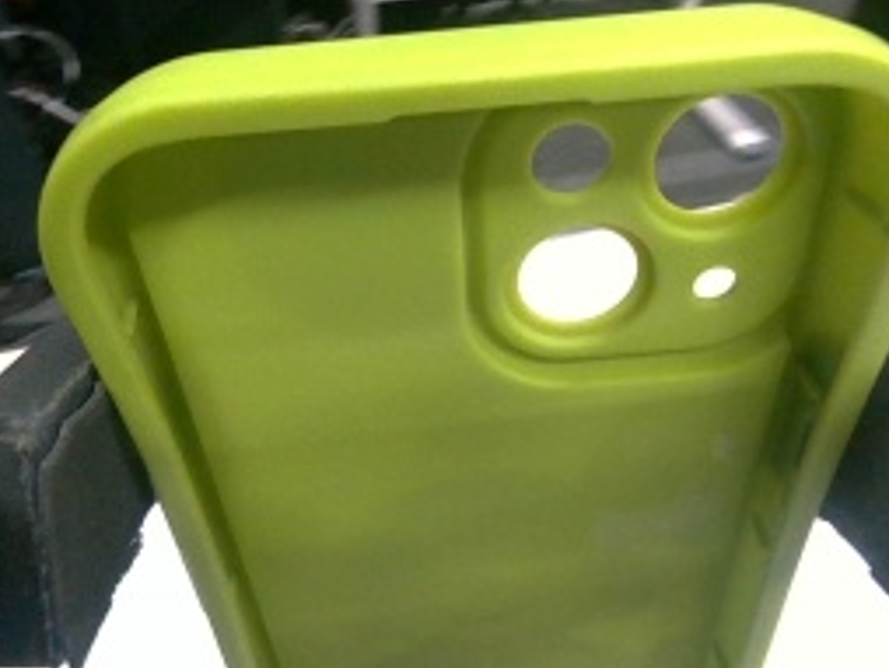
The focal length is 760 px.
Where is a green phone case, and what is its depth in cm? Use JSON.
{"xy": [491, 382], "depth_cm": 7.9}
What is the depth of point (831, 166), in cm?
7.0
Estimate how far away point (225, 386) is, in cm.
7.8
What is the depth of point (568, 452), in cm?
8.4
